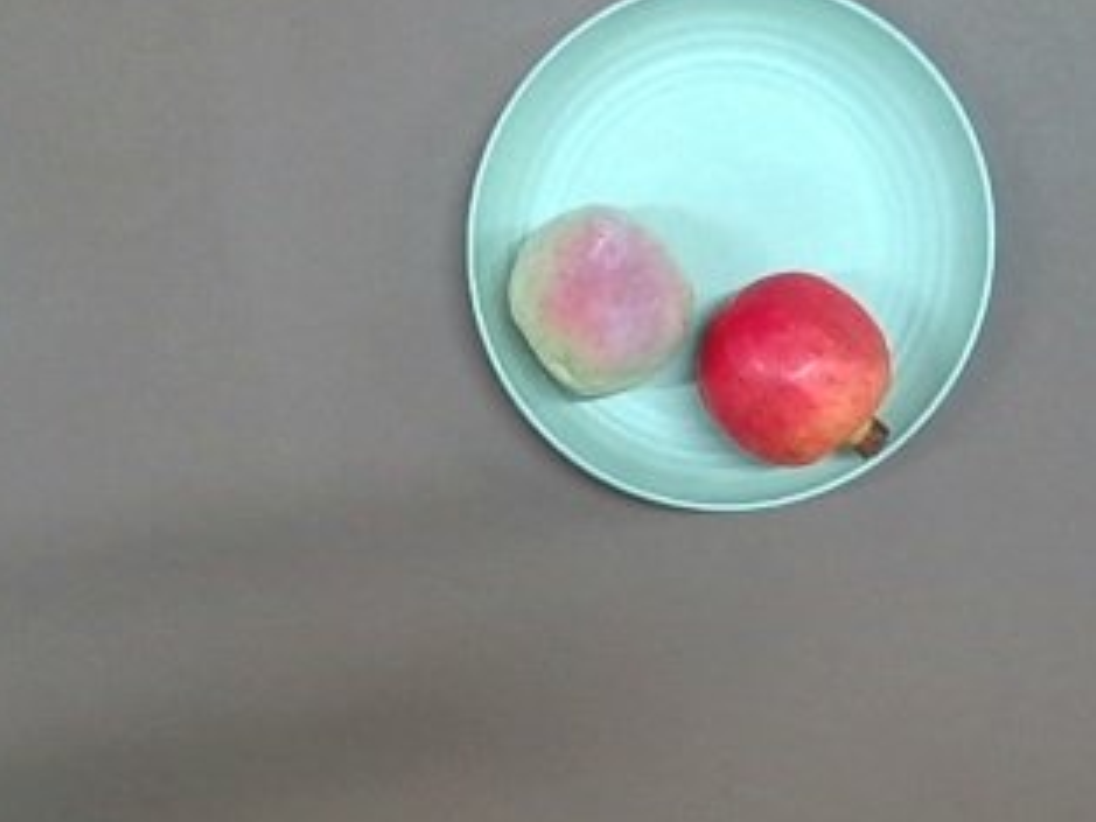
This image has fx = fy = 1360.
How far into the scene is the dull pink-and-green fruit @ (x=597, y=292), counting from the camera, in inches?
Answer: It's about 21.1 inches away.
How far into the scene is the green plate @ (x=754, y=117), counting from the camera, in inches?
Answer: It's about 23.1 inches away.
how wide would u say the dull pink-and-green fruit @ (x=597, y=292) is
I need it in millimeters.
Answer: I'd say 67 millimeters.
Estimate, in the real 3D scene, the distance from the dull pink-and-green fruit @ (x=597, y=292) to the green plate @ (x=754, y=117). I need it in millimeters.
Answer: 121 millimeters or so.
